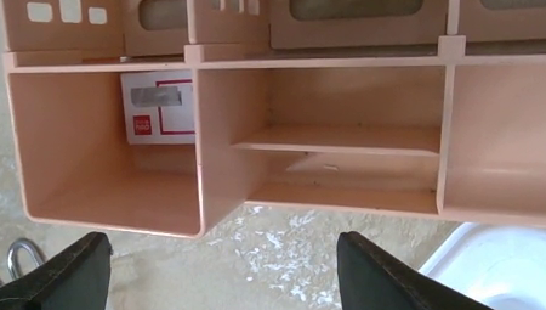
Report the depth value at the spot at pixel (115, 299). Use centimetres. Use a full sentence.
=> The range from the camera to the spot at pixel (115, 299) is 31.8 cm.
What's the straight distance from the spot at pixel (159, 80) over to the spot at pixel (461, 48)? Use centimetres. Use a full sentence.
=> The estimated distance from the spot at pixel (461, 48) to the spot at pixel (159, 80) is 15.3 cm.
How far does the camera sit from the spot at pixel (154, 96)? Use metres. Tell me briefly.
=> The spot at pixel (154, 96) sits 0.262 m from the camera.
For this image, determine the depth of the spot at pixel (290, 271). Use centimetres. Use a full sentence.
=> The estimated depth of the spot at pixel (290, 271) from the camera is 28.0 cm.
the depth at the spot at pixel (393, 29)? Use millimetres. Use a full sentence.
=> The camera is separated from the spot at pixel (393, 29) by 236 mm.
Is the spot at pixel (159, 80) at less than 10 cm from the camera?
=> no
